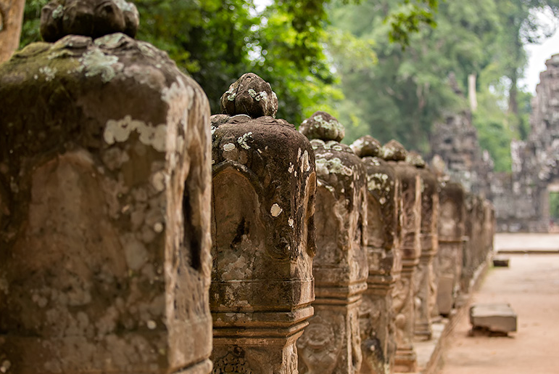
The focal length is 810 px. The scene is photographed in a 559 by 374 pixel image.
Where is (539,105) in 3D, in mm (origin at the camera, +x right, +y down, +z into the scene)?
(14255, -4442, 44482)

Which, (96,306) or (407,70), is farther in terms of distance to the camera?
(407,70)

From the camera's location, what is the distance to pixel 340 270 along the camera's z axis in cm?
409

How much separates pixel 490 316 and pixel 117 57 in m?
8.75

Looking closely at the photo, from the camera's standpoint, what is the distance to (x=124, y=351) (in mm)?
1951

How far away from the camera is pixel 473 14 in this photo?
45433 millimetres

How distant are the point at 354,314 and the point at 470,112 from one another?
43.6 metres

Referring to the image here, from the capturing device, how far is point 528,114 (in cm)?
6036

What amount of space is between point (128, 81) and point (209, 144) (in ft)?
1.28

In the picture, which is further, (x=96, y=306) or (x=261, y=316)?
(x=261, y=316)

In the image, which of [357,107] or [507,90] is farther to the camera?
[507,90]

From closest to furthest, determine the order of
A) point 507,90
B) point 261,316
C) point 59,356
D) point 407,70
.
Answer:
point 59,356
point 261,316
point 407,70
point 507,90

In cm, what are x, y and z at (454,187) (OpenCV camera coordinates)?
(242, 0, 1114)

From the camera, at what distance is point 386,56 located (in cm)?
4646

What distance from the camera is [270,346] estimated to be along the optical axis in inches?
126

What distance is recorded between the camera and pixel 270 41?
1661 centimetres

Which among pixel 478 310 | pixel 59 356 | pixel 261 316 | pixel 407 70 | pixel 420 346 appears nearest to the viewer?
pixel 59 356

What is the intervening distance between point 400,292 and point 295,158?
3.86 m

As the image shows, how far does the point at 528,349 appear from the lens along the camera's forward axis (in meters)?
9.05

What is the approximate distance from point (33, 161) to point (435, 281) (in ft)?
25.0

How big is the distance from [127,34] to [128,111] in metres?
0.37

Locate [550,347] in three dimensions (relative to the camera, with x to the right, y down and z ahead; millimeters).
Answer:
(3072, 1816, 9132)

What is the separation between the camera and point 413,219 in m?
7.05
